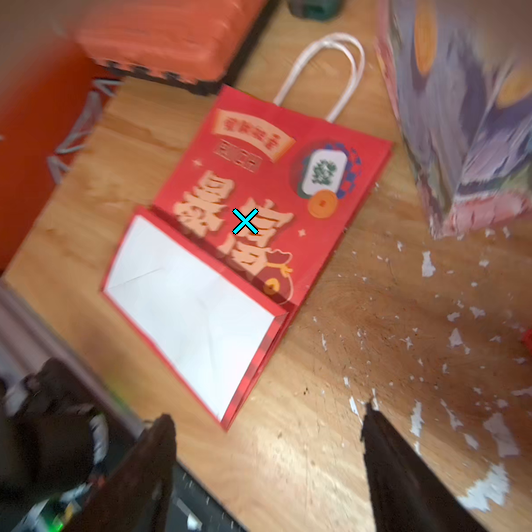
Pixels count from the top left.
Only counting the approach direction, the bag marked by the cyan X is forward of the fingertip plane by twenty-two centimetres.
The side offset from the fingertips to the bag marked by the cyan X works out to three centimetres to the left.
